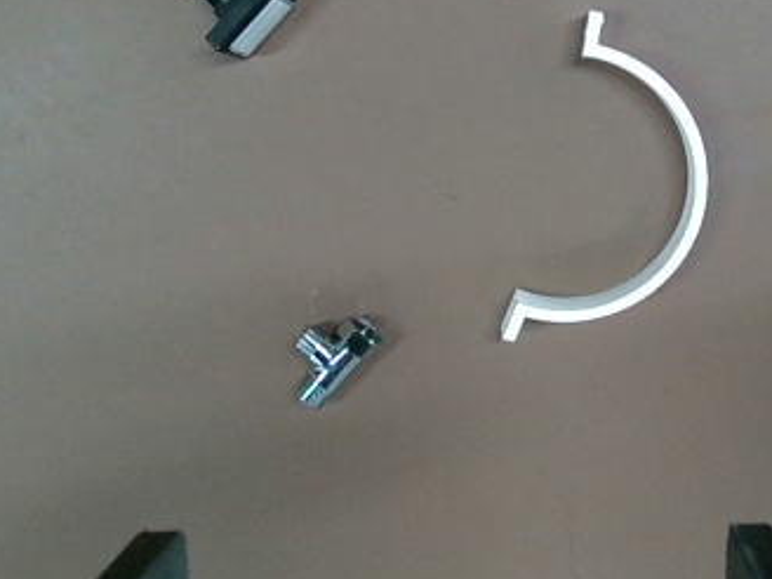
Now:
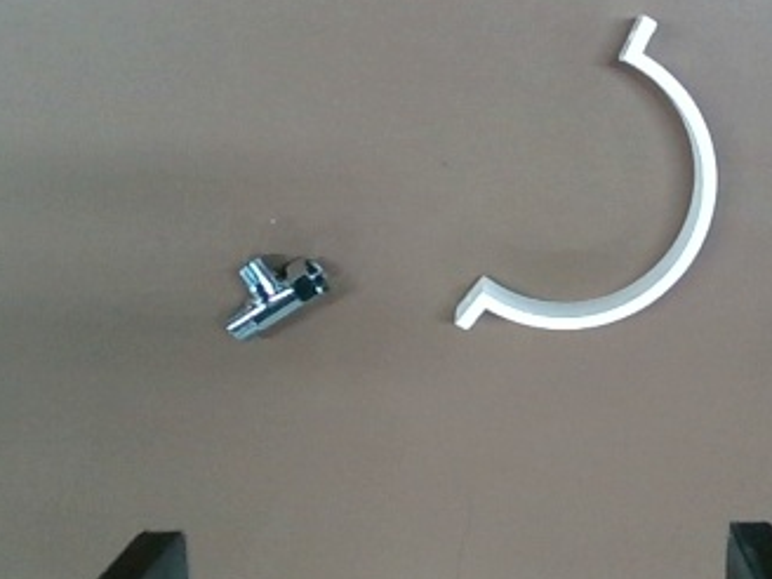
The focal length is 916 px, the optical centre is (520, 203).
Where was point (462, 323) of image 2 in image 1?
[508, 337]
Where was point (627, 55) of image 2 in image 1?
[588, 51]
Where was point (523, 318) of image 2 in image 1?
[563, 317]
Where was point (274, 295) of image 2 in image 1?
[332, 358]
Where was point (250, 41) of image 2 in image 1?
[250, 137]
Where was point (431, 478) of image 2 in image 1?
[524, 490]
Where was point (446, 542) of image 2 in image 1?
[554, 546]
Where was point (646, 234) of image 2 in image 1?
[654, 208]
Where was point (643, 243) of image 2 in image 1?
[654, 218]
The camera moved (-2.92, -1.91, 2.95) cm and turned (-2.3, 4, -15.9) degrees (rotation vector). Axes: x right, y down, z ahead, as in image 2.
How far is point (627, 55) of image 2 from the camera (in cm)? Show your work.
In image 1: (588, 51)
Lens distortion: small
Without the rotation = (588, 51) rotated by (2.3, -4, 15.9) degrees = (569, 30)
Disparity in x = 569 - 627 = -58 px
Pixels from centre = 569 - 520 = 49 px
Depth = (focal length * move right - pixels from centre * move ahead) / disparity = (916 * (-2.92) - 49 * 2.95) / (-58) = (-2674.72 - 144.55) / (-58) = -2819.27 / (-58) = 48.6 cm
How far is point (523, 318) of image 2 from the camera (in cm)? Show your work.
In image 1: (563, 317)
Lens distortion: small
Without the rotation = (563, 317) rotated by (2.3, -4, 15.9) degrees = (472, 279)
Disparity in x = 472 - 523 = -51 px
Pixels from centre = 472 - 520 = -48 px
Depth = (focal length * move right - pixels from centre * move ahead) / disparity = (916 * (-2.92) - (-48) * 2.95) / (-51) = (-2674.72 - (-141.6)) / (-51) = -2533.12 / (-51) = 49.7 cm
